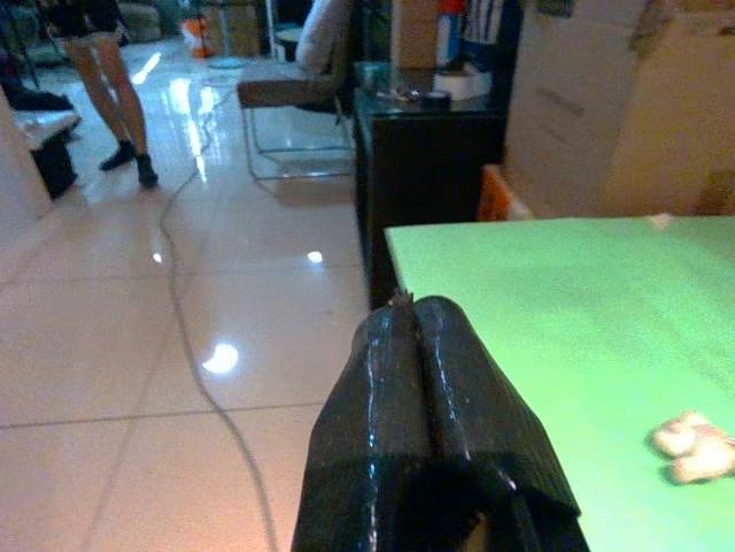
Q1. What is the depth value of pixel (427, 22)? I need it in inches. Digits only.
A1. 45.1

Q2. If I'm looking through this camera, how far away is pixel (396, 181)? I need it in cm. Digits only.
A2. 95.0

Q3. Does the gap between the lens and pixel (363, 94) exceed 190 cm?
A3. No

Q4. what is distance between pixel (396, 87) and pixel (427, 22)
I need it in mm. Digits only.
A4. 255

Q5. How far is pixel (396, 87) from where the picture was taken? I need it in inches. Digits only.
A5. 40.7

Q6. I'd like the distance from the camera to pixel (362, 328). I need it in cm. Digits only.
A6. 8.4

